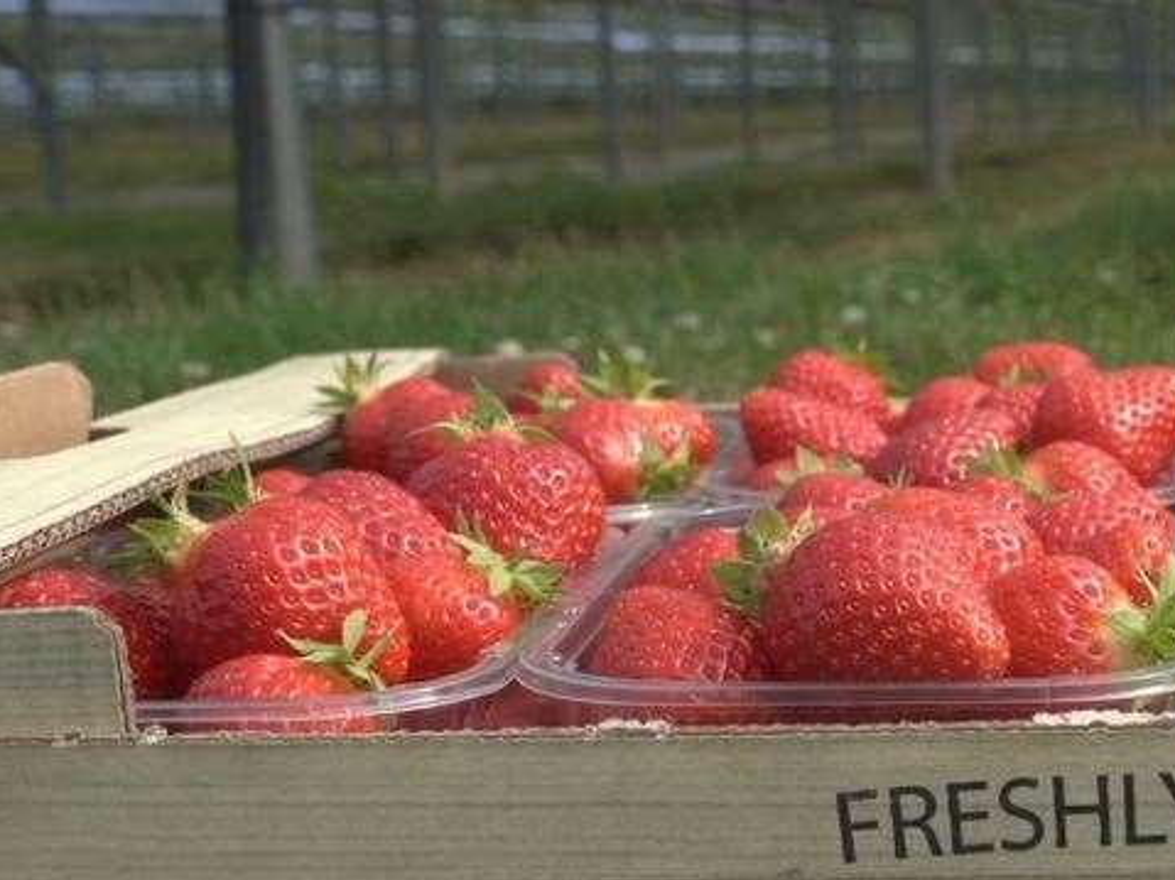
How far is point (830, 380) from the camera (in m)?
1.072
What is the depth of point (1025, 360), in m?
1.100
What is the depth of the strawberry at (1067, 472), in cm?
91.6
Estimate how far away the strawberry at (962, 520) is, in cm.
81.1
